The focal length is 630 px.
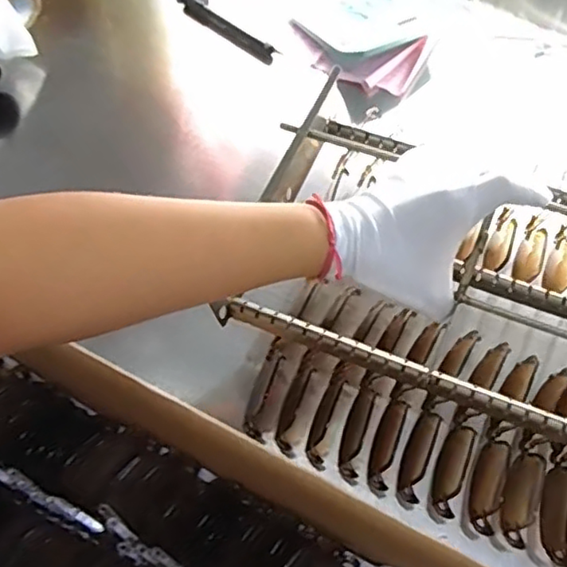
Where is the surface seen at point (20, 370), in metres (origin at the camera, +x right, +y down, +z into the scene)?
(-0.205, 0.071, 0.532)

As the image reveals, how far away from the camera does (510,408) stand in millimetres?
395

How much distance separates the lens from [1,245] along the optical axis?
27.8 cm

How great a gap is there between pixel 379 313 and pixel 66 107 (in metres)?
0.52

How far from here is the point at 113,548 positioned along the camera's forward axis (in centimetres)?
44.7

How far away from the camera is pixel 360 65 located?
64.5 cm

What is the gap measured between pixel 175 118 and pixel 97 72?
0.427 ft

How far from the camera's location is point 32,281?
0.29m

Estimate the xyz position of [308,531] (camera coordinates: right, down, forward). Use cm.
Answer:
(2.1, 18.2, 45.5)

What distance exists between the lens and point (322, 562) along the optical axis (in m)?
0.42

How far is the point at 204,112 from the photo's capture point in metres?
0.93

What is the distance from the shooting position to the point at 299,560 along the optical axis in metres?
0.43

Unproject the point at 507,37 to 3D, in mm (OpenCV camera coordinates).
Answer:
(256, -276, 693)

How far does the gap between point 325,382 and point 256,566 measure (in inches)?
5.45

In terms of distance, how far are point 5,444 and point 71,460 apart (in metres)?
0.06

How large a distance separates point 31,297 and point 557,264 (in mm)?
384

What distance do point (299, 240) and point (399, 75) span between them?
39.9 centimetres

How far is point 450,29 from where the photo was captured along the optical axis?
27.41 inches
